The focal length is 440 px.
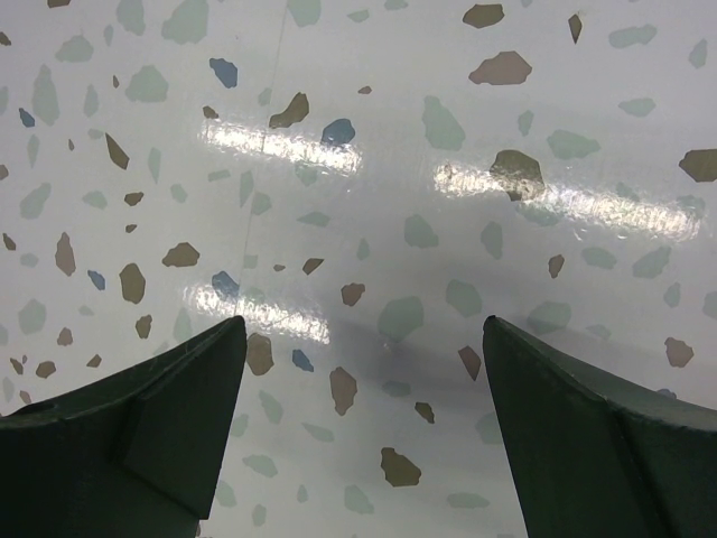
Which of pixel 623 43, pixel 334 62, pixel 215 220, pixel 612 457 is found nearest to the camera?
pixel 612 457

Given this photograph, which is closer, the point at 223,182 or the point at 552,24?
the point at 552,24

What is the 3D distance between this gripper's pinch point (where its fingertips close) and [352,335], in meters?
0.034

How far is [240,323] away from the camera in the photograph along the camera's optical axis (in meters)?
0.145

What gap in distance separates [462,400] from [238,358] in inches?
3.50

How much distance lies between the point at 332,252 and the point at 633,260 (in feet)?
0.365

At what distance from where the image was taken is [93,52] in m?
0.197

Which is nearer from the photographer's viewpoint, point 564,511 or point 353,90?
point 564,511

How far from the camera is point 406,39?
163mm

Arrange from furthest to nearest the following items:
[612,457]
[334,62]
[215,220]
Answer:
[215,220]
[334,62]
[612,457]

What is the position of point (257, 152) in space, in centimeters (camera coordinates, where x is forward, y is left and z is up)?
(18.3, 4.6, 5.1)

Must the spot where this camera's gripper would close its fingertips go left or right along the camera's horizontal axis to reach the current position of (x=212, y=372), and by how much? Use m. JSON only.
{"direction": "left", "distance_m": 0.040}

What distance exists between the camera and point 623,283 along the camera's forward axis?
155 millimetres

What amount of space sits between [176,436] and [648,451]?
8.9 centimetres

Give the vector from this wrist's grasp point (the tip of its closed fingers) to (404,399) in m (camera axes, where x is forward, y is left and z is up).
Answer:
(0.031, -0.017, -0.033)

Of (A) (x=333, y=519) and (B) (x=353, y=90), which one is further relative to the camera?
(A) (x=333, y=519)

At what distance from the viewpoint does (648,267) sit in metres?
0.153

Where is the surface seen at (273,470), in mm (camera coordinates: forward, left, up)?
(199, 43, -88)

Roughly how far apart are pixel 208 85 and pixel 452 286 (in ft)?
0.431

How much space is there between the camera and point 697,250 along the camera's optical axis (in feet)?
0.487

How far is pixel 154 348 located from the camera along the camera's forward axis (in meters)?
0.207

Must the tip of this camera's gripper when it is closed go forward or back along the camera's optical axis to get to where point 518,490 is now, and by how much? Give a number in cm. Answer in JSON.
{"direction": "back", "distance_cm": 3.2}

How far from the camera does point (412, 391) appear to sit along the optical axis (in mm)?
179

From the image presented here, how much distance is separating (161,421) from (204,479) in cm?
3.2

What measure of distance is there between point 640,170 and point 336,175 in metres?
0.109

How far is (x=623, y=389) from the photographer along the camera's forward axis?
0.085m

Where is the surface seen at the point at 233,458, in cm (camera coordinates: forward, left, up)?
(20.4, 6.2, -8.5)
